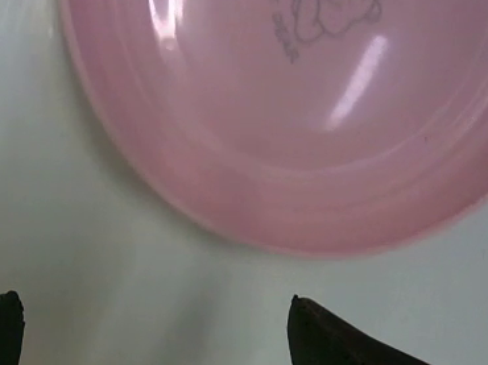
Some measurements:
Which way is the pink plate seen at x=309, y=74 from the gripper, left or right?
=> right
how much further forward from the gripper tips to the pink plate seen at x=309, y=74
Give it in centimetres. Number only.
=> 9.6
